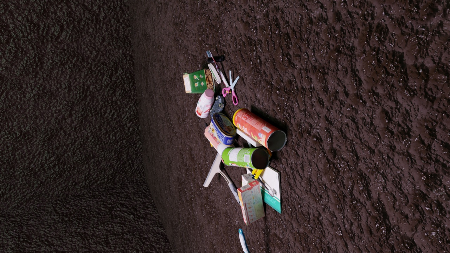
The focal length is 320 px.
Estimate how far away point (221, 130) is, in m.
1.250
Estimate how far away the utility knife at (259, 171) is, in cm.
105.9
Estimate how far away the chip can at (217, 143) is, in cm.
132.4
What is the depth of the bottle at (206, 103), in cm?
137.3
